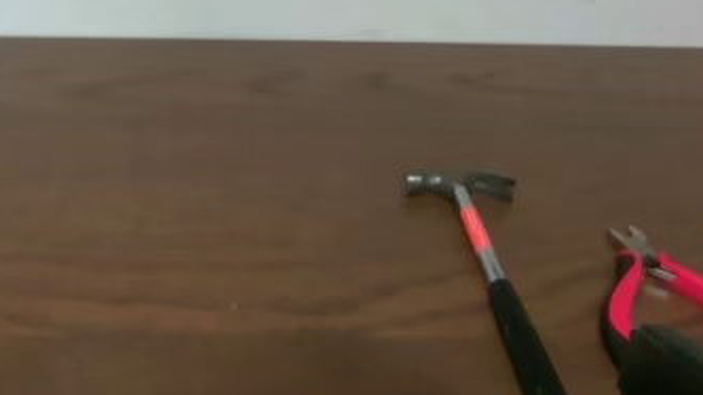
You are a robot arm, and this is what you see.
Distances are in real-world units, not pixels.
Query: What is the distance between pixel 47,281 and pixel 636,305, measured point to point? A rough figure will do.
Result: 299 millimetres.
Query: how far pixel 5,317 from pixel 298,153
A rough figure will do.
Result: 210 millimetres.
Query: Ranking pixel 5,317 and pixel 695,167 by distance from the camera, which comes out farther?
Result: Pixel 695,167.
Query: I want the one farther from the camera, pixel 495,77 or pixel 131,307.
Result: Pixel 495,77.
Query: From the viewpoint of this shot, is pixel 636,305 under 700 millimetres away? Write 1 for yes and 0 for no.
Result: 1
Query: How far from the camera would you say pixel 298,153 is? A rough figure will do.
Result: 458 millimetres.
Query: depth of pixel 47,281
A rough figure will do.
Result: 340 millimetres.
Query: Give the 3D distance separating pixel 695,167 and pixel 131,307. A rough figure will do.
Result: 376 millimetres.
